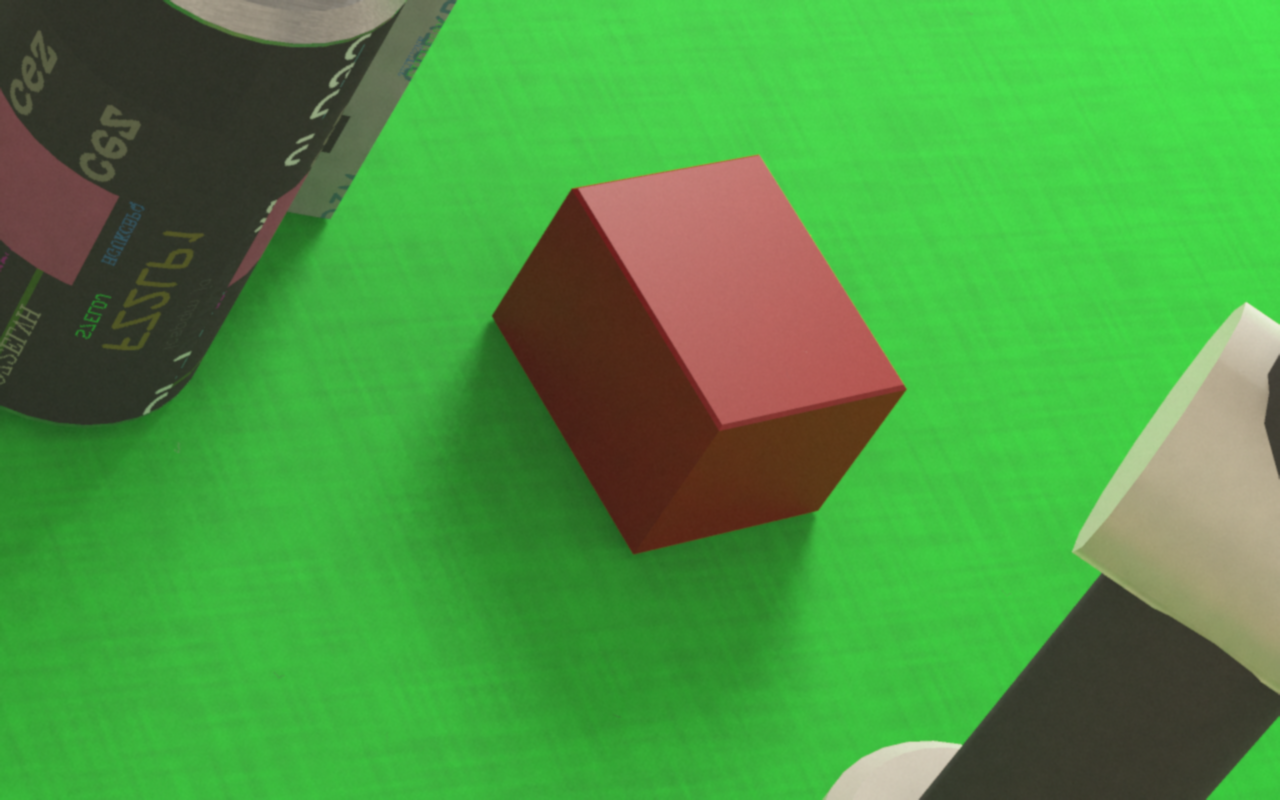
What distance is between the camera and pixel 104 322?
3.171 feet

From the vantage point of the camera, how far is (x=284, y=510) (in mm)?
1006

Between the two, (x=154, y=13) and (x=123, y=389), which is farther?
(x=123, y=389)

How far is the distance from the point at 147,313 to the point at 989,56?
0.911ft

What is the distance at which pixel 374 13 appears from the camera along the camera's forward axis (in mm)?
923

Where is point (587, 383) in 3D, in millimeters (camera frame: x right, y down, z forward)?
(-10, -3, 1038)

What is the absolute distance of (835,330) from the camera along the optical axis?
3.399 ft

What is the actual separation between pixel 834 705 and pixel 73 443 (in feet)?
0.530

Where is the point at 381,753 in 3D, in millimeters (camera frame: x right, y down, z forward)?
(-49, 67, 978)

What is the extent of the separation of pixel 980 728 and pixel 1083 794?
0.110 ft

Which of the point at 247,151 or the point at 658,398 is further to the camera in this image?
the point at 658,398

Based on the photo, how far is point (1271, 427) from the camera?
0.867m

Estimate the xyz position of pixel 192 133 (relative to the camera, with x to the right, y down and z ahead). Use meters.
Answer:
(-0.080, -0.048, 0.928)

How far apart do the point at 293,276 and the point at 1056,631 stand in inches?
7.68

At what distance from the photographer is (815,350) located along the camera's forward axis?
103.0 centimetres

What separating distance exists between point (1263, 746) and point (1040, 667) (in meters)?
0.162

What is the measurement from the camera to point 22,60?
3.075ft

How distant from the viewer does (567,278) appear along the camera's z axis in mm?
1037

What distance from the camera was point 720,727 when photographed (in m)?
1.018

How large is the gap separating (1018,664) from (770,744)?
6.8 centimetres
